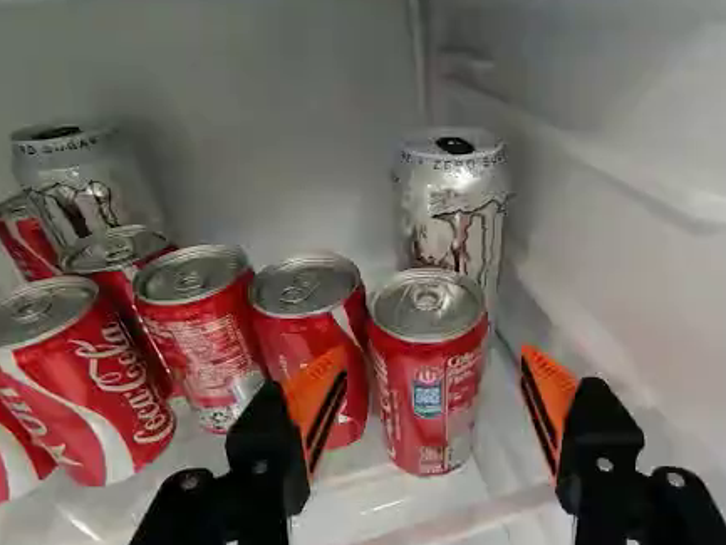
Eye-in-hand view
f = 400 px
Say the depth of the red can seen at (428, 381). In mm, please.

171 millimeters.

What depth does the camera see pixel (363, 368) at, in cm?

19.7 centimeters.

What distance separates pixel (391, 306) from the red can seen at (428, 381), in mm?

37 millimeters.

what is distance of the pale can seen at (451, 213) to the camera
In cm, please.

19.8 centimeters.

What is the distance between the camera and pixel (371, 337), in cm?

18.2 centimeters.

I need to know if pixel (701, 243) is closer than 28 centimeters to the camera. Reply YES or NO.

YES.

